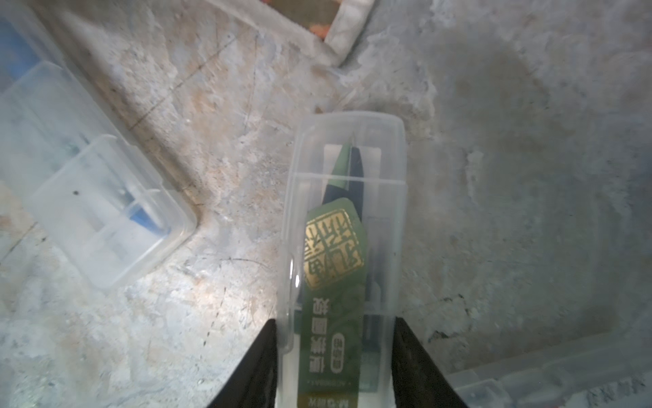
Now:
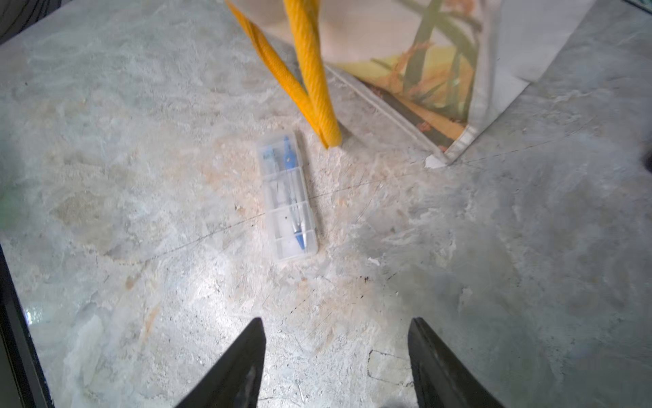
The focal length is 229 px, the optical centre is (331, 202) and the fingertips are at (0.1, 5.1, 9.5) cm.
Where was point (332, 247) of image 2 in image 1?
[222, 199]
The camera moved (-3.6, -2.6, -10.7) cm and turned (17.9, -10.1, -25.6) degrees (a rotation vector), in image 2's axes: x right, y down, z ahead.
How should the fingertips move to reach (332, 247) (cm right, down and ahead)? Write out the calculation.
Same point in image 1: (222, 199)
Lens distortion: small
Without the rotation = (222, 199) rotated by (-17.9, 10.1, 25.6) degrees = (262, 231)
Parallax in x = 262 − 332 = -70 px
Pixels from centre = 262 − 331 = -69 px
Depth = (focal length × move right − pixels from centre × move ahead) ÷ parallax = (229 × (-3.6) − (-69) × (-10.7)) ÷ (-70) = (-824.4 − 738.3) ÷ (-70) = -1562.7 ÷ (-70) = 22.3 cm
Right of the camera ≈ 0.1 cm
Down from the camera ≈ 4.1 cm
From the fingertips = (right, down, depth) − fingertips = (0.1, 4.1, 22.3) − (0.1, 5.1, 9.5) = (0.0, -1.0, 12.8) cm
Between the fingers? no
